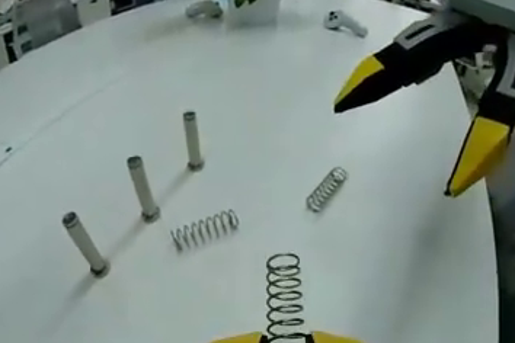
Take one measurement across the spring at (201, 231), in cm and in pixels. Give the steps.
Real size ≈ 5.4 cm
Edges: (173, 242), (237, 218)
Size in the image = √((237 - 173)² + (242 - 218)²) = 68 px
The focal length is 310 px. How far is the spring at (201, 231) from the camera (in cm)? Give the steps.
Distance from the camera = focal length · real size / size in the image = 310 · 5.4 / 68 = 24.6 cm
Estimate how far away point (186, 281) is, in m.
0.200
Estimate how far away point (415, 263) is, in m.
0.226
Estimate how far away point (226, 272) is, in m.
0.209
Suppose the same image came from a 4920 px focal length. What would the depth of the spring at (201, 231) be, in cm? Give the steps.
Distance from the camera = focal length · real size / size in the image = 4920 · 5.4 / 68 = 390.7 cm
